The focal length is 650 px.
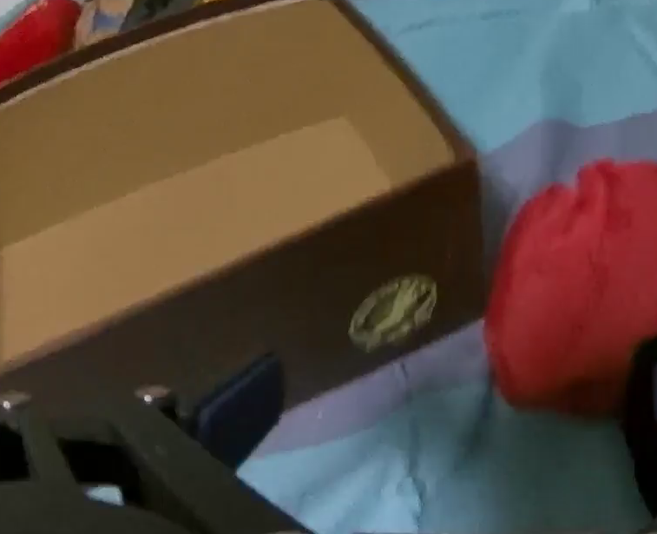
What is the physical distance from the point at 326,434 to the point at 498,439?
7.8 cm

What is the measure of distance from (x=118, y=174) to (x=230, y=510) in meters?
0.361

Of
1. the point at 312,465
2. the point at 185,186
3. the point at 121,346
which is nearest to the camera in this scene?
the point at 121,346

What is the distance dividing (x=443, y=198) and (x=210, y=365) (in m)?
0.118

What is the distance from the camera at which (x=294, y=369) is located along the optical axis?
286 mm

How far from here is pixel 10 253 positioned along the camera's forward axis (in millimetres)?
404

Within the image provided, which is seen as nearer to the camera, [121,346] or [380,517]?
[121,346]

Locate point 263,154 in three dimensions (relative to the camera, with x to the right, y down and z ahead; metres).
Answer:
(-0.042, -0.069, 0.402)

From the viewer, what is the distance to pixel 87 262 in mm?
388

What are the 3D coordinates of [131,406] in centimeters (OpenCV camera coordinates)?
(-3.2, 2.2, 9.8)

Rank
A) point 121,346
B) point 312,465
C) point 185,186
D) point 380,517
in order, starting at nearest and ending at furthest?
1. point 121,346
2. point 380,517
3. point 312,465
4. point 185,186

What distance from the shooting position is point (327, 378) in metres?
0.297

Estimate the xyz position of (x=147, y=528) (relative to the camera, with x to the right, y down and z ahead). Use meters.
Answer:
(-0.021, 0.028, 0.065)

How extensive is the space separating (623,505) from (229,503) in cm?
22.9

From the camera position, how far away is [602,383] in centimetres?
24.8

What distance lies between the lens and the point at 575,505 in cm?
24.8

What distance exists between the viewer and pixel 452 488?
0.267 meters

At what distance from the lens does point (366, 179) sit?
374 mm

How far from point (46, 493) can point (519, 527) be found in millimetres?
226

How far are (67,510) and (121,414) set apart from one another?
0.028 metres

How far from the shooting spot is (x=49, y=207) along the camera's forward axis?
1.311ft
